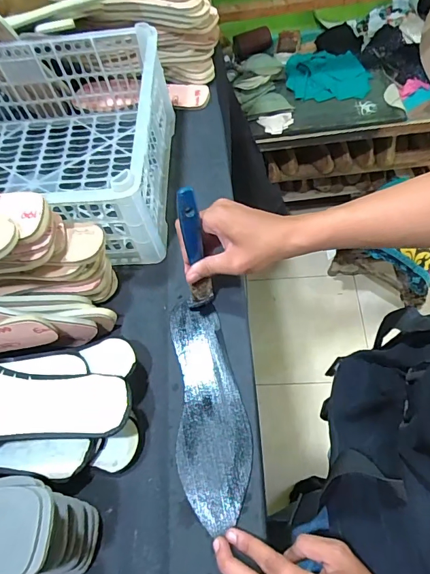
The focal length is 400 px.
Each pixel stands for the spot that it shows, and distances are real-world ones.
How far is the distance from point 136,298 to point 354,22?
3.671 feet

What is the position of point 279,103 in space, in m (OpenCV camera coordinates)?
(0.168, -0.476, 1.011)

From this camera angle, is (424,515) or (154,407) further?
(154,407)

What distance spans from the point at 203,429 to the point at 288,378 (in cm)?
90.8

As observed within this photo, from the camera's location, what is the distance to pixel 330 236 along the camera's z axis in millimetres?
409

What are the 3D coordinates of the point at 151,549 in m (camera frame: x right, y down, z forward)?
(-0.061, 0.253, 0.388)

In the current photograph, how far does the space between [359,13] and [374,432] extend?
3.966 feet

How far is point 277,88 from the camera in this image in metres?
1.04

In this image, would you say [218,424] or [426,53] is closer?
[218,424]

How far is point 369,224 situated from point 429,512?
25.1 centimetres

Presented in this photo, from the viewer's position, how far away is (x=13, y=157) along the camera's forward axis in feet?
2.16

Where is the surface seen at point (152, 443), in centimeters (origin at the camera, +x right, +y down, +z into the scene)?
(-6.8, 16.8, 43.1)

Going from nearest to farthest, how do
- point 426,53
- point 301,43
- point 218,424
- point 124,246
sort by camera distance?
point 218,424, point 124,246, point 426,53, point 301,43

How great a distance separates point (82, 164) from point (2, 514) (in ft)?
1.62

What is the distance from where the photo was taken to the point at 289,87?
104.7 centimetres

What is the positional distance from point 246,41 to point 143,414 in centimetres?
111.8

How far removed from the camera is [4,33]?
1.886ft

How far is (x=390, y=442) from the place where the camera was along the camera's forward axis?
14.29 inches

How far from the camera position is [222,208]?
1.374ft

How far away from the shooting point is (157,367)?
47.3cm

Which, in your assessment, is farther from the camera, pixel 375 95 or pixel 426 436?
pixel 375 95

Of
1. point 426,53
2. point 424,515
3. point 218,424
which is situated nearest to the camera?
point 424,515

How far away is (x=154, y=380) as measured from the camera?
466 millimetres
